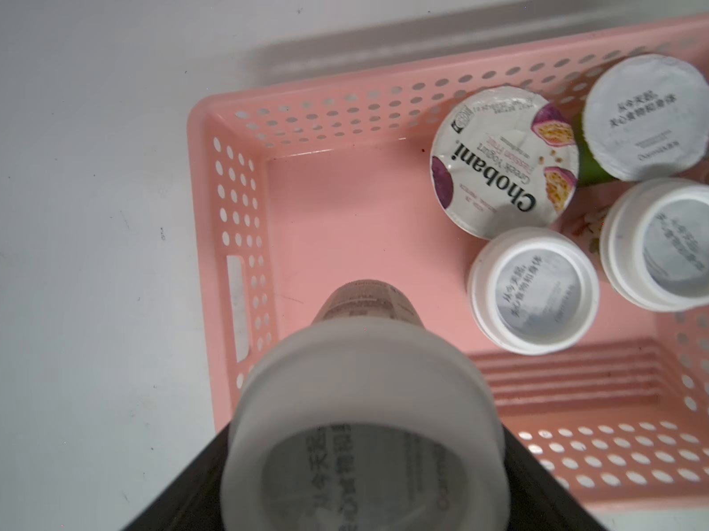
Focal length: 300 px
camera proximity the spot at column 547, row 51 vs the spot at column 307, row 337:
The spot at column 307, row 337
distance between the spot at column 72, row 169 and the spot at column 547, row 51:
40.1 centimetres
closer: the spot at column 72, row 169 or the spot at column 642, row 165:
The spot at column 642, row 165
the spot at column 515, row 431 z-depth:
23.2 centimetres
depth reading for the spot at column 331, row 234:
26.0 centimetres
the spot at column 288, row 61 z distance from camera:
26.5 centimetres
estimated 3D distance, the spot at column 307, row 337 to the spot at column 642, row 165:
22.0 centimetres
